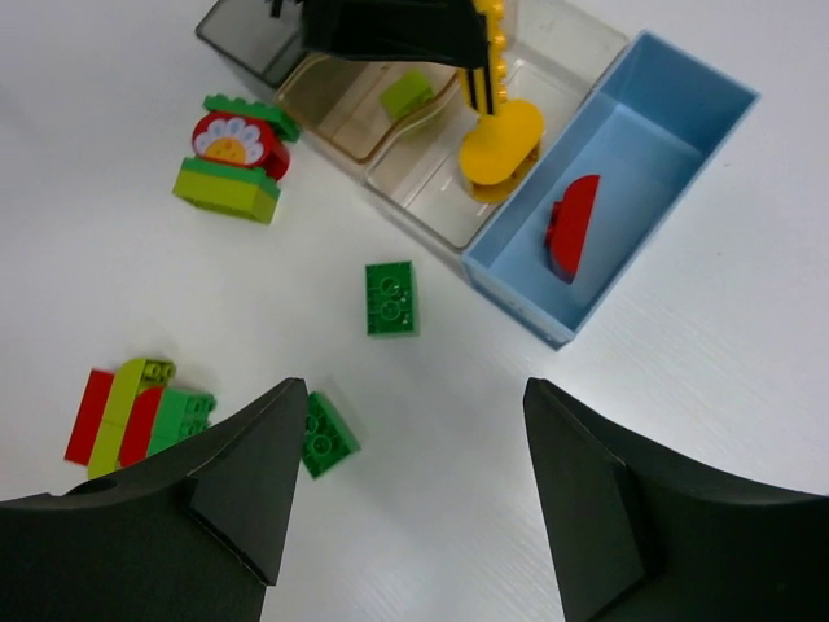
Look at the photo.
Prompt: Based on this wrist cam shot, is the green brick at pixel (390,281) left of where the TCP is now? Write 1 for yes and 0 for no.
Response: 1

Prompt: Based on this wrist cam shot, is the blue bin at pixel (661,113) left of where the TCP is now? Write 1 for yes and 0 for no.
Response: 0

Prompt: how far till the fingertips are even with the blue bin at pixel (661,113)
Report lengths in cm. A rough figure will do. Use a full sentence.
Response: Along the gripper's pointing direction, the blue bin at pixel (661,113) lies ahead of the fingertips by 23 centimetres.

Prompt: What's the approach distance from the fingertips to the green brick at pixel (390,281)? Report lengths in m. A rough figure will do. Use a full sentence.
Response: The along-axis distance from the fingertips to the green brick at pixel (390,281) works out to 0.16 metres.

